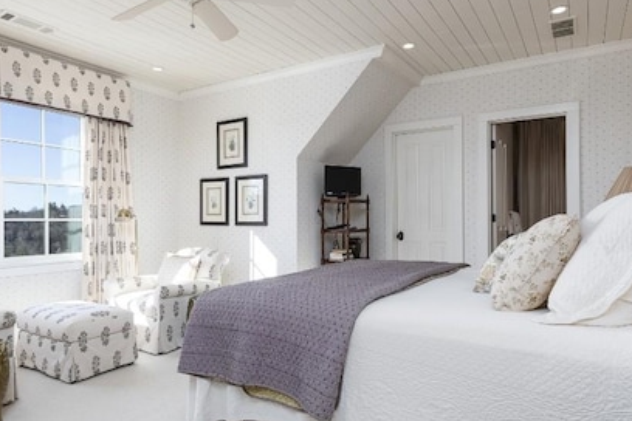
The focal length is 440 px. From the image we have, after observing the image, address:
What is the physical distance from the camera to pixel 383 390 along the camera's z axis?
1.53 meters

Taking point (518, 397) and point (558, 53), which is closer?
point (518, 397)

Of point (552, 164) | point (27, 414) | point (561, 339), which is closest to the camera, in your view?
point (561, 339)

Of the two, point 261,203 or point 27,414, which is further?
point 261,203

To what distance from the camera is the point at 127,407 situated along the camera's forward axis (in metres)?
2.62

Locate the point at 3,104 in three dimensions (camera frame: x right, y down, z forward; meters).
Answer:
(-2.83, -0.96, 3.99)

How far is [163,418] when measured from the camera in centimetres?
247

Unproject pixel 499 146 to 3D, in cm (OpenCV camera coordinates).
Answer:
(195, -68, 479)

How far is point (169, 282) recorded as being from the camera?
433 cm

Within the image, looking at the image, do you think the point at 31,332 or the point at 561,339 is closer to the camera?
the point at 561,339

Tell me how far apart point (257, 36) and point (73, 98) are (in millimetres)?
1967

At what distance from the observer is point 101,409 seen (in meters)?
2.59

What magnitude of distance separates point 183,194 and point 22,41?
2290 mm

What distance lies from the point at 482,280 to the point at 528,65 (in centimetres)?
316

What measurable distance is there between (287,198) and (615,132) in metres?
3.08

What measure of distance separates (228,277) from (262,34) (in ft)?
8.81

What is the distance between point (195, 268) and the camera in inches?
167

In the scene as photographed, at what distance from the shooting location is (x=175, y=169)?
5536 mm

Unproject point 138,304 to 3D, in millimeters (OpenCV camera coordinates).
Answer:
(-1542, 814, 3800)

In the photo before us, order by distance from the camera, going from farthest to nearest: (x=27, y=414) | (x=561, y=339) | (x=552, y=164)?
(x=552, y=164) > (x=27, y=414) > (x=561, y=339)

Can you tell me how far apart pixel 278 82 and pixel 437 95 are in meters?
1.72

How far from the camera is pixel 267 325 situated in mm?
1783

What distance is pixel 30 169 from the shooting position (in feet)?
13.8
